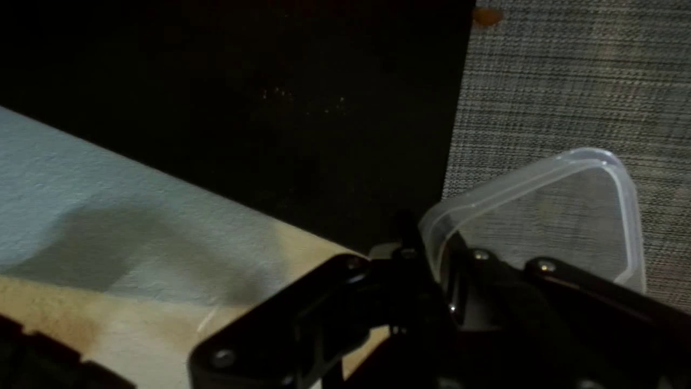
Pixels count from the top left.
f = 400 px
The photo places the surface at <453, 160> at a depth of 28.2 cm.
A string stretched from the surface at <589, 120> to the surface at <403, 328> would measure 22.8 cm.
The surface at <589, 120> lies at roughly 25.2 cm from the camera.
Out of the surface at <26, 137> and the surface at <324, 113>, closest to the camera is the surface at <324, 113>.
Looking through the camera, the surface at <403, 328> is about 9.0 cm away.
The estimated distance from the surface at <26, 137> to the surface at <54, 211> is 7.1 cm.
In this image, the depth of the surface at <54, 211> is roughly 36.3 cm.
